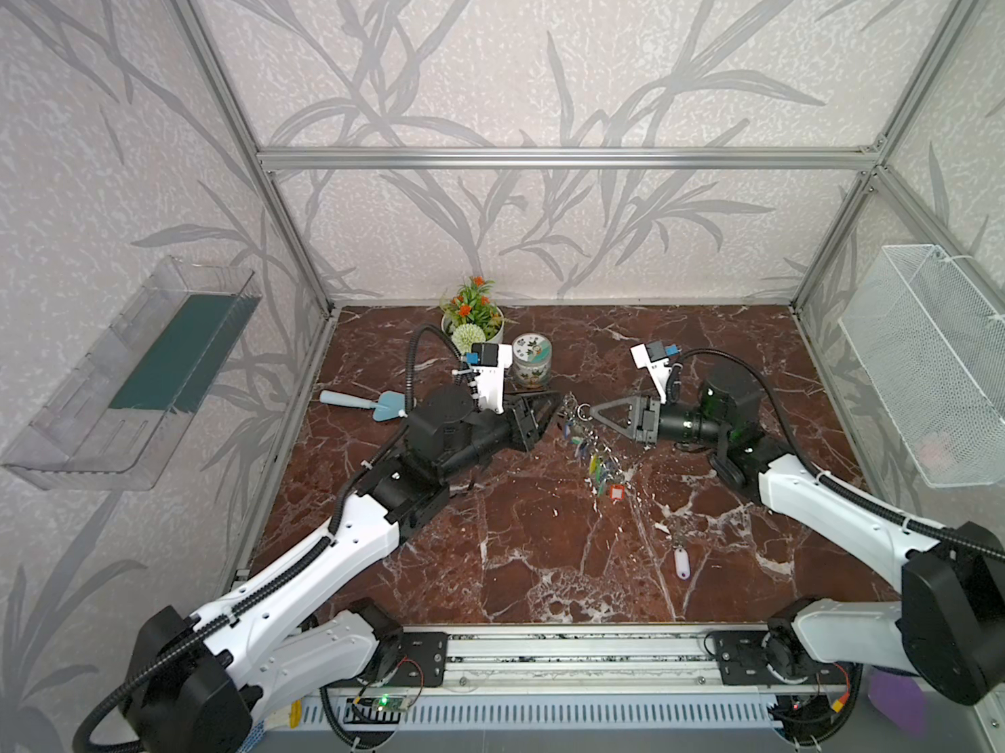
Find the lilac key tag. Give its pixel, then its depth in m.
(682, 562), 0.849 m
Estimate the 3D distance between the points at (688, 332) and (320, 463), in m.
0.853
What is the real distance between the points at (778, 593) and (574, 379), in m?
0.538
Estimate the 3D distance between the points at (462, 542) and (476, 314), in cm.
43.0
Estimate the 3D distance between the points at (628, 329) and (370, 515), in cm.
80.8
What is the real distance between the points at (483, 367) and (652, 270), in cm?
71.5
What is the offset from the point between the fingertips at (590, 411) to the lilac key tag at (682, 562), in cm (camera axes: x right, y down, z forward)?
16.6, 27.0, 10.6
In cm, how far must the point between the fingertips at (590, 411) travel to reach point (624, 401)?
5.5
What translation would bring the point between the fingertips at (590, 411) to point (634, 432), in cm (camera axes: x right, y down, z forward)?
5.8, 2.6, -3.8
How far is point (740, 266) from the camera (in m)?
1.218
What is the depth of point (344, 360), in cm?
113.2
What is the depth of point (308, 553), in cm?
47.2
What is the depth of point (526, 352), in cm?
103.2
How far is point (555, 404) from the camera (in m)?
0.699
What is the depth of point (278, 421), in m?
1.076
